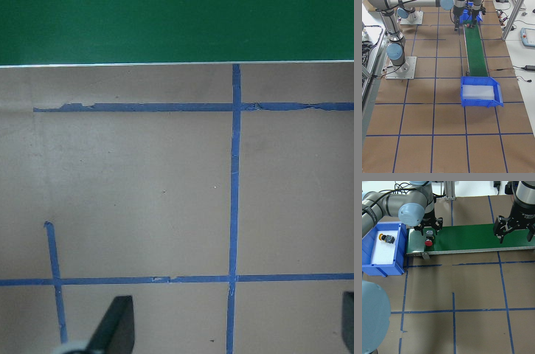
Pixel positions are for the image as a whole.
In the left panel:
forward gripper travel left to the blue tape grid seen at (233, 184): 12 inches
